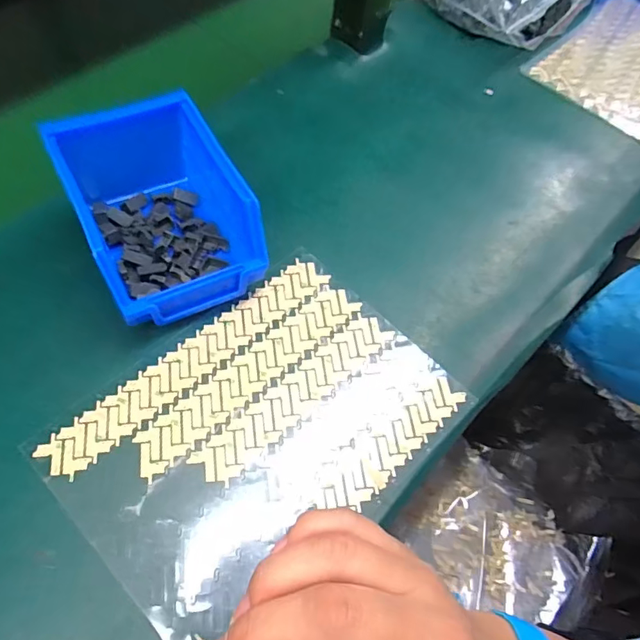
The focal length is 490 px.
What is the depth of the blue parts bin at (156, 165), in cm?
35.3
